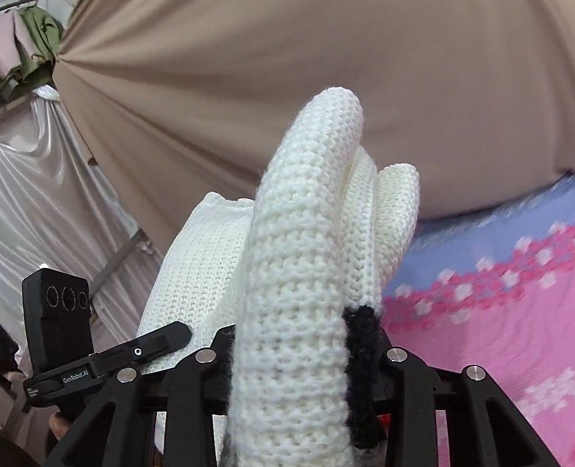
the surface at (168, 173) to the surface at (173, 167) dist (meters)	0.03
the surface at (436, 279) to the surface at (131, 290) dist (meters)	0.89
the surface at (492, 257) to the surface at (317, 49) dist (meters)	0.50
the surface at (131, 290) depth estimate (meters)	0.78
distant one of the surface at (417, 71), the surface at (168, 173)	surface at (168, 173)
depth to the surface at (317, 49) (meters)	0.38
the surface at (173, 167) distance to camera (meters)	0.70
